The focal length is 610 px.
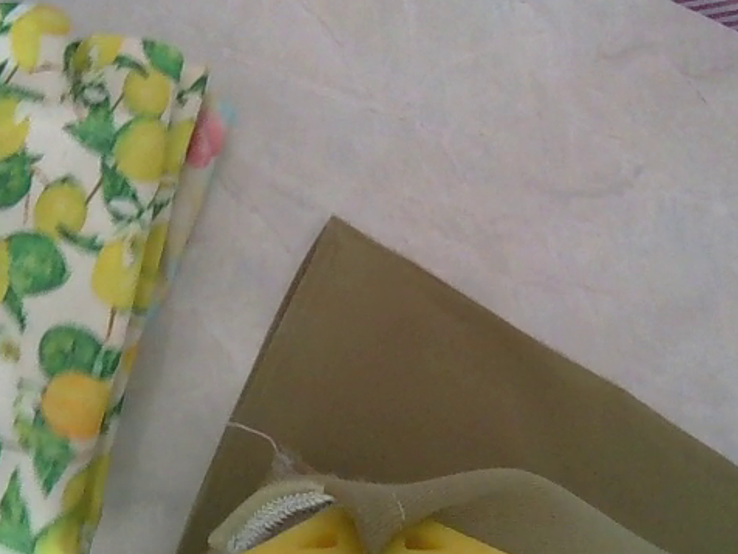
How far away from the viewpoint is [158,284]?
0.26 meters

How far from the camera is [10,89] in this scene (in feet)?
0.69

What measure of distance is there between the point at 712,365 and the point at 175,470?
27.9cm

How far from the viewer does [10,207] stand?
19.9 centimetres

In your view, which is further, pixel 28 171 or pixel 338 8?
pixel 338 8

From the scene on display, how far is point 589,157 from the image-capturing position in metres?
0.34

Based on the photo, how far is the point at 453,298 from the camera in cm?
29.9

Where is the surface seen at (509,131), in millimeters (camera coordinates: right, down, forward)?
(75, -77, 330)

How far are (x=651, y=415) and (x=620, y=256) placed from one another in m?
0.09

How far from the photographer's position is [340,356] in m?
0.28

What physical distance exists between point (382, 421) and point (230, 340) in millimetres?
78

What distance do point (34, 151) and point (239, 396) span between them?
12.5cm

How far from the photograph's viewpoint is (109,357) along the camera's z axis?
19.4 centimetres

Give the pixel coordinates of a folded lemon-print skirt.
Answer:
(20, 252)

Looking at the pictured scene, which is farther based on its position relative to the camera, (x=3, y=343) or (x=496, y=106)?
(x=496, y=106)

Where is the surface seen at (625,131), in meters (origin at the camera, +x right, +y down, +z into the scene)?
(0.145, -0.082, 0.348)

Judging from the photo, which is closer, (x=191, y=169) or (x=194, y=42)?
(x=191, y=169)

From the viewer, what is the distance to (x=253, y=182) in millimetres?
290
